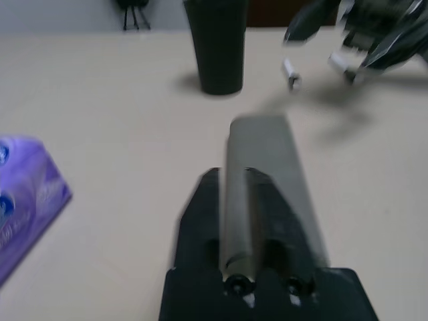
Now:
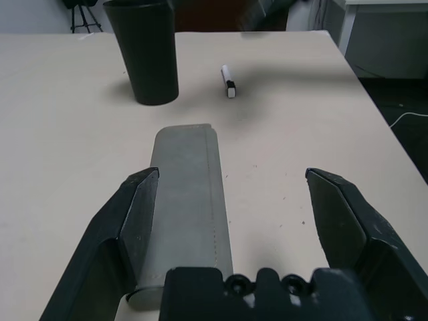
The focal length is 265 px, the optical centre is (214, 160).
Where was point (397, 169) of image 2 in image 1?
out of view
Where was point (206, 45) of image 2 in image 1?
[263, 39]
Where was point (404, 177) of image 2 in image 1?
out of view
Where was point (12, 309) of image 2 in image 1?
[121, 267]
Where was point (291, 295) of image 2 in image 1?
on the gripper
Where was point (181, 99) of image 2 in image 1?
[245, 91]
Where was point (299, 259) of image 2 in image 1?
[386, 244]
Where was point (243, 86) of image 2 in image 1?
[307, 78]
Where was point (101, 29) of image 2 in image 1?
[150, 27]
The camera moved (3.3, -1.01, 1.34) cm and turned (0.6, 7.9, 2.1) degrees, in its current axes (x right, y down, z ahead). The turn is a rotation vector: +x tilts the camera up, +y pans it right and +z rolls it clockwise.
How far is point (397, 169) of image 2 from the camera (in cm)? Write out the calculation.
In image 1: out of view, so can't triangulate
Estimated depth ≈ 22.3 cm
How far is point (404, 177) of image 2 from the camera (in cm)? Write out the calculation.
In image 1: out of view, so can't triangulate
Estimated depth ≈ 21.5 cm
